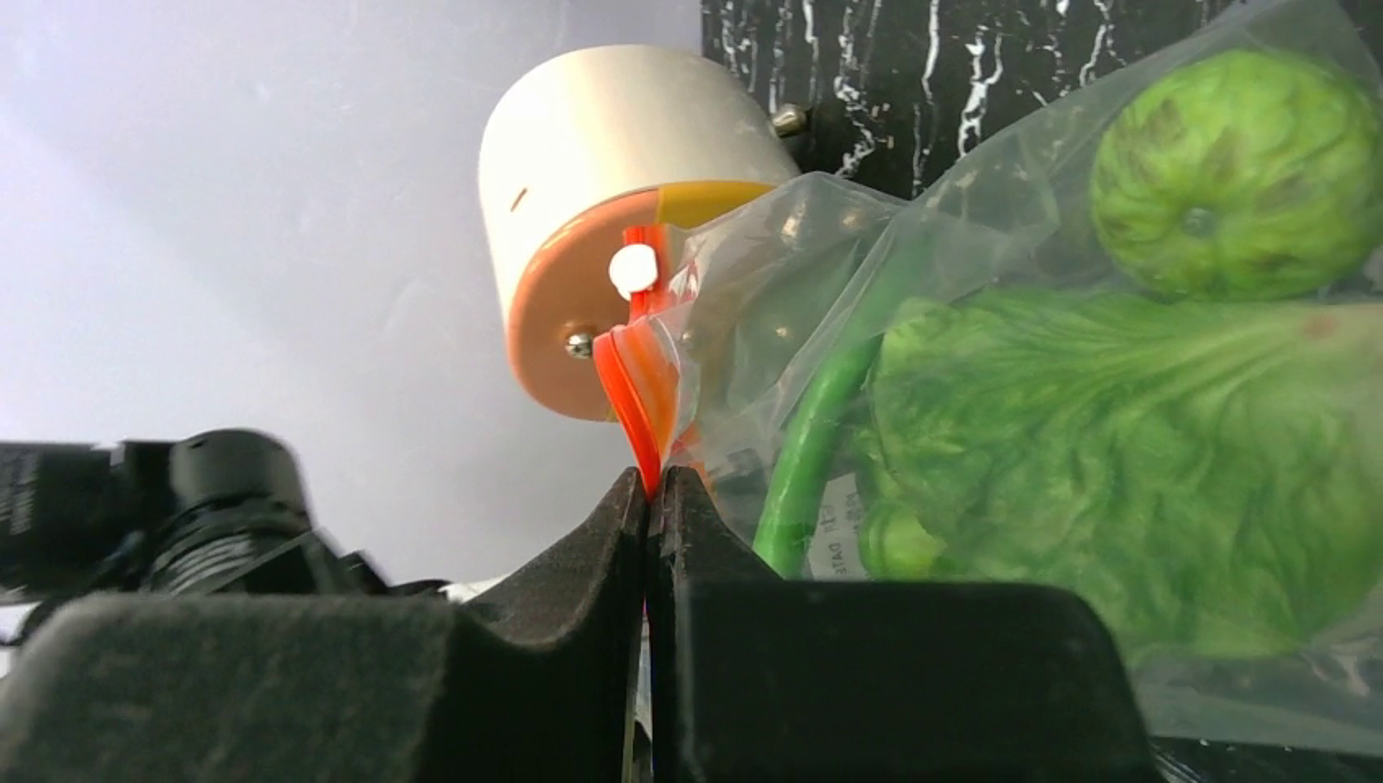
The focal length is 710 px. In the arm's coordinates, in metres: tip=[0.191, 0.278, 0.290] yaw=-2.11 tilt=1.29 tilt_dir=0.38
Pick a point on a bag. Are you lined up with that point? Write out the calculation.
Bag: pixel (1025, 379)
Spot straight below the gripper: (1285, 393)
Offset right in the image: about -0.044 m
Offset up in the image: about 0.001 m
Image right, in the arm's axes = (cos(yaw), sin(yaw)) = (cos(-2.11), sin(-2.11)) = (-0.513, -0.858)
Image up, in the arm's axes = (-sin(yaw), cos(yaw)) = (0.858, -0.513)
Move = offset right * image right + offset up * image up = -0.044 * (-0.513, -0.858) + 0.001 * (0.858, -0.513) = (0.023, 0.037) m
Target = tip + move = (0.191, 0.278) + (0.023, 0.037) = (0.214, 0.315) m
Length of the move = sqrt(0.023^2 + 0.037^2) = 0.044 m
Lined up (within 0.02 m)? 0.044 >= 0.02, so no
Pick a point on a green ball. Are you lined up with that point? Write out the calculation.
Green ball: pixel (1237, 178)
Spot straight below the gripper: (1285, 393)
Offset right in the image: about -0.037 m
Offset up in the image: about 0.068 m
Image right, in the arm's axes = (cos(yaw), sin(yaw)) = (cos(-2.11), sin(-2.11)) = (-0.513, -0.858)
Image up, in the arm's axes = (-sin(yaw), cos(yaw)) = (0.858, -0.513)
Move = offset right * image right + offset up * image up = -0.037 * (-0.513, -0.858) + 0.068 * (0.858, -0.513) = (0.077, -0.003) m
Target = tip + move = (0.191, 0.278) + (0.077, -0.003) = (0.268, 0.275) m
Length of the move = sqrt(0.077^2 + (-0.003)^2) = 0.077 m
Lined up (within 0.02 m)? 0.077 >= 0.02, so no
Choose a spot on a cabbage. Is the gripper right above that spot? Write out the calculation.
Cabbage: pixel (1121, 444)
Spot straight below the gripper: (1285, 393)
Offset right in the image: about -0.019 m
Offset up in the image: about -0.017 m
Image right, in the arm's axes = (cos(yaw), sin(yaw)) = (cos(-2.11), sin(-2.11)) = (-0.513, -0.858)
Image up, in the arm's axes = (-sin(yaw), cos(yaw)) = (0.858, -0.513)
Move = offset right * image right + offset up * image up = -0.019 * (-0.513, -0.858) + (-0.017) * (0.858, -0.513) = (-0.005, 0.025) m
Target = tip + move = (0.191, 0.278) + (-0.005, 0.025) = (0.186, 0.303) m
Length of the move = sqrt((-0.005)^2 + 0.025^2) = 0.025 m
Lined up (within 0.02 m)? 0.025 >= 0.02, so no
